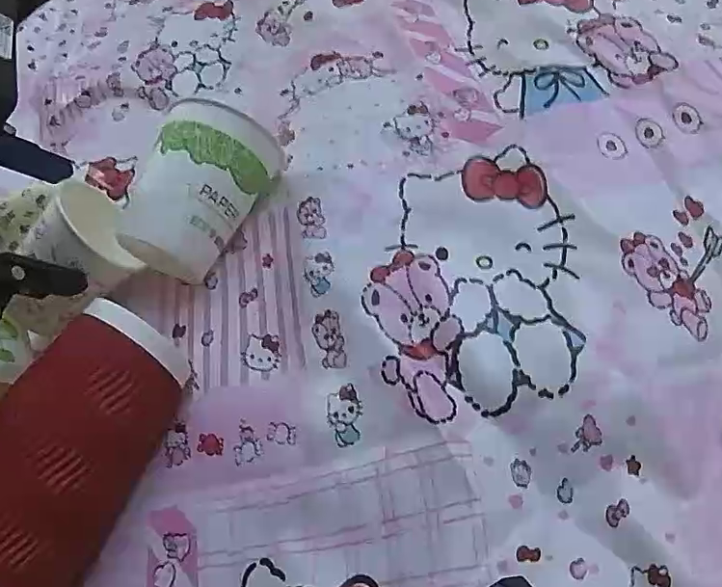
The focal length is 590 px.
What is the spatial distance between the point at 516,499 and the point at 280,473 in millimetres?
97

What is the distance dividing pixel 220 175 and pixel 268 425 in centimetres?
12.7

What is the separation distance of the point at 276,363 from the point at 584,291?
0.140m

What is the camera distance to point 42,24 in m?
0.556

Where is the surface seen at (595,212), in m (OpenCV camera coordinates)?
(0.106, -0.039, 0.252)

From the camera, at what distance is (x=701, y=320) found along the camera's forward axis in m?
0.209

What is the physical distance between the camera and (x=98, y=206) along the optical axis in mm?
315

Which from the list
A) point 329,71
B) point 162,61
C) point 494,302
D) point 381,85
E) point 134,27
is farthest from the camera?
point 134,27

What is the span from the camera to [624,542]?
6.90 inches

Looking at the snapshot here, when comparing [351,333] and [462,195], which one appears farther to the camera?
[462,195]

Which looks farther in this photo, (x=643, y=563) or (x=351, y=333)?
(x=351, y=333)

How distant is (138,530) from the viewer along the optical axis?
0.237 meters

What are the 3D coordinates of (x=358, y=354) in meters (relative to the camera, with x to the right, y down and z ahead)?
(-0.001, 0.026, 0.252)

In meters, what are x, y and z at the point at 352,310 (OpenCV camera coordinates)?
(-0.004, 0.008, 0.265)

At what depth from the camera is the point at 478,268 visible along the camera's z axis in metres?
0.257

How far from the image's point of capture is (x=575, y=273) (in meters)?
0.239

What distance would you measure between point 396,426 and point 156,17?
51.1 centimetres

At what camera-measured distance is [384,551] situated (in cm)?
20.0

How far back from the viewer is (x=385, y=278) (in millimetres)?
269

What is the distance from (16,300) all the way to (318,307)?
169 mm

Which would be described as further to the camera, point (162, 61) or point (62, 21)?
point (62, 21)

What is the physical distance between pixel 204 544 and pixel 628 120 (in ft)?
0.930

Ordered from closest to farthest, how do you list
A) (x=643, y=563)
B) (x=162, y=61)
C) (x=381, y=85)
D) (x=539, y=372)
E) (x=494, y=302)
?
(x=643, y=563) → (x=539, y=372) → (x=494, y=302) → (x=381, y=85) → (x=162, y=61)
